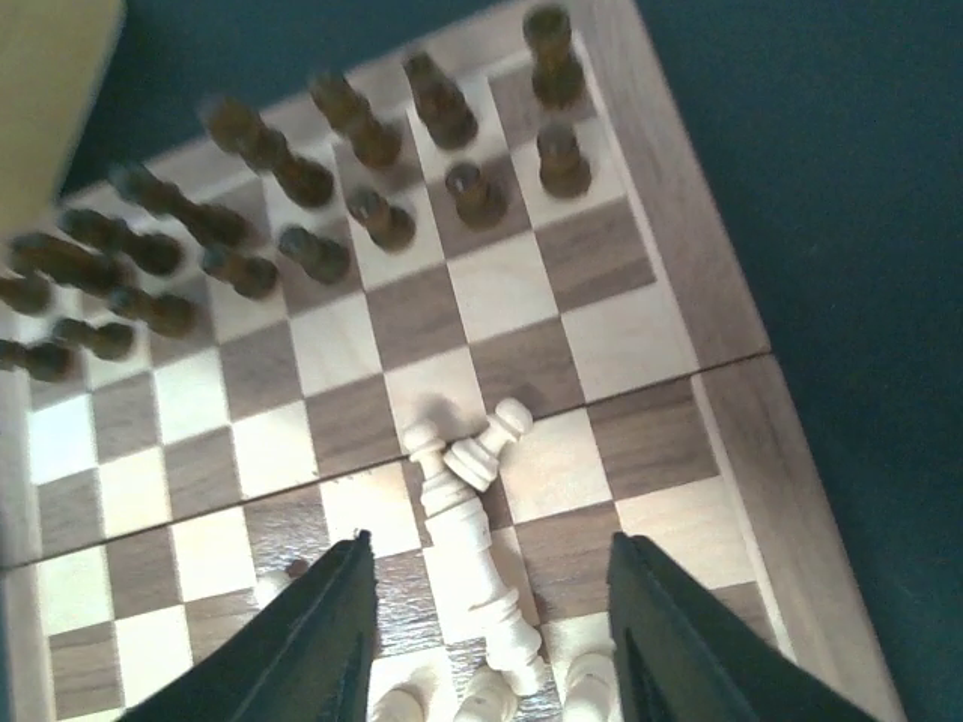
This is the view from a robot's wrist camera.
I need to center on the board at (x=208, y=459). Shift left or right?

Left.

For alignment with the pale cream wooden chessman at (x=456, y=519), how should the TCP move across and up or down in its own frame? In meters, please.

Left: 0.009 m, then down: 0.043 m.

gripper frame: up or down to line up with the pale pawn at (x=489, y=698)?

Down.

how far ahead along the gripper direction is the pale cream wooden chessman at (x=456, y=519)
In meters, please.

About 0.061 m.

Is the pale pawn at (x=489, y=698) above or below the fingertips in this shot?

Below.

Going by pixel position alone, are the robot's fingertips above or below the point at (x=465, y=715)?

Above.

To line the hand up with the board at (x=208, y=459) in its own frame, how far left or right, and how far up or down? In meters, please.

Left: 0.100 m, then down: 0.051 m.

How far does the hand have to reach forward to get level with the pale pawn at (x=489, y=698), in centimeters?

About 3.0 cm.

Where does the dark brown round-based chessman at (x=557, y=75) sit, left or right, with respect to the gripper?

Right.

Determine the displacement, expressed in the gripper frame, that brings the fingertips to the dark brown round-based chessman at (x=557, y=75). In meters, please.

Right: 0.020 m, then up: 0.072 m, then forward: 0.132 m.

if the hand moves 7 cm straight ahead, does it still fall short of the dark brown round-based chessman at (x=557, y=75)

Yes.

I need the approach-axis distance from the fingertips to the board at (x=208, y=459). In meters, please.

About 0.100 m.

